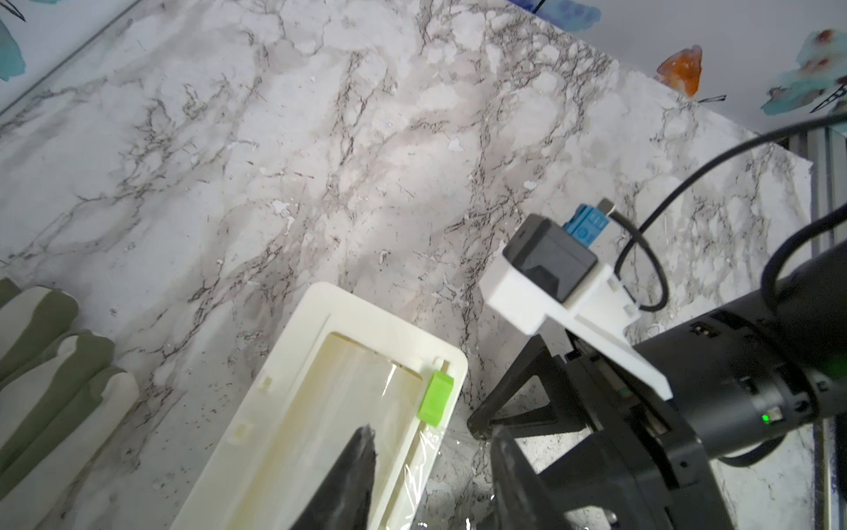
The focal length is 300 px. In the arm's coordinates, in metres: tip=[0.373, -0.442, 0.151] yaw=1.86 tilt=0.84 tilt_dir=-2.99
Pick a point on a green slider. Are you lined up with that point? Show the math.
Green slider: pixel (439, 389)
Spot straight below the gripper: (411, 422)
Error right in the picture ≈ 0.012 m
Error up in the picture ≈ 0.013 m
Picture right, in the arm's axes = (cos(yaw), sin(yaw)) = (cos(1.86), sin(1.86)) = (-0.285, 0.958)
Picture up, in the arm's axes = (-sin(yaw), cos(yaw)) = (-0.958, -0.285)
Move = error right · picture right + error up · picture up = 0.012 · (-0.285, 0.958) + 0.013 · (-0.958, -0.285) = (-0.016, 0.008) m
New position = tip + move = (0.373, -0.442) + (-0.016, 0.008) = (0.357, -0.434) m
Length of the move = √((-0.016)² + 0.008²) = 0.018 m
Lined up (within 0.02 m)? 0.018 < 0.02, so yes
